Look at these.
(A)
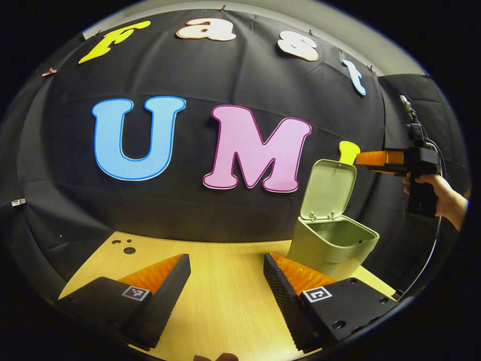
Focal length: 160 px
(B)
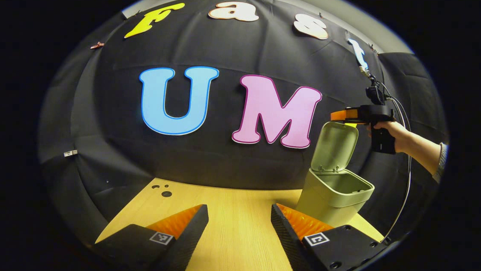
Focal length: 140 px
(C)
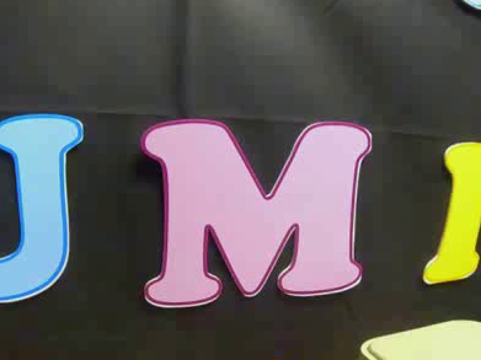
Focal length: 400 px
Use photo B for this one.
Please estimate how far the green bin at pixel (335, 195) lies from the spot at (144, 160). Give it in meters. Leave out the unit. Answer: 0.760
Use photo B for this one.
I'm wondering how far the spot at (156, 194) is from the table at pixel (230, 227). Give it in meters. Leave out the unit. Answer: 0.389
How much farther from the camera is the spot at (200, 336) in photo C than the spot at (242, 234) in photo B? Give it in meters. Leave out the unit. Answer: 0.215
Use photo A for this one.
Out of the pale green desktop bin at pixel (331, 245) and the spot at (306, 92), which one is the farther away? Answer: spot at (306, 92)
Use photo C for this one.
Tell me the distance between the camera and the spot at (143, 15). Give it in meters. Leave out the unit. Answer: 0.526
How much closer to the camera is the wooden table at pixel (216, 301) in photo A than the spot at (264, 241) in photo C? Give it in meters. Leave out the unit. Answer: 0.253
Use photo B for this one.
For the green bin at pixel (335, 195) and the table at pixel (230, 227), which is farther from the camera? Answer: table
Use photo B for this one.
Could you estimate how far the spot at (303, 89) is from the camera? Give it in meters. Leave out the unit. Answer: 0.503
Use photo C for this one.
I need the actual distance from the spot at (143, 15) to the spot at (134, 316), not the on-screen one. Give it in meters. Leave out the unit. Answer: 0.514
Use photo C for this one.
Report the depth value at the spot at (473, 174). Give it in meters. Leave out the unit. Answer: 0.687
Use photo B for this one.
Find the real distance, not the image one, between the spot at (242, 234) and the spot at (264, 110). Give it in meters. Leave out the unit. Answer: 0.523
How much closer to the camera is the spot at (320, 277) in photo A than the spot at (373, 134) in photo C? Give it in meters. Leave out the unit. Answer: 0.533
